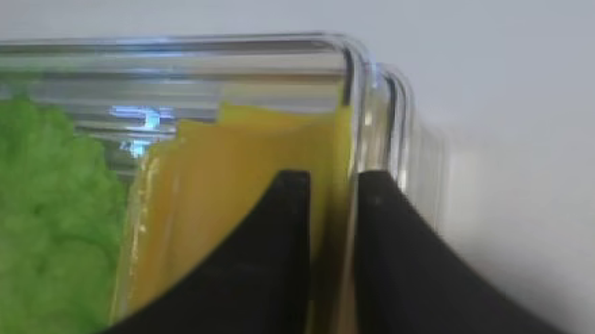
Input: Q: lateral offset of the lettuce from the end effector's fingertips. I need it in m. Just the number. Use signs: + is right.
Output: -0.103
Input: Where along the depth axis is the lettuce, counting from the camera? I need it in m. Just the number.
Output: 0.214
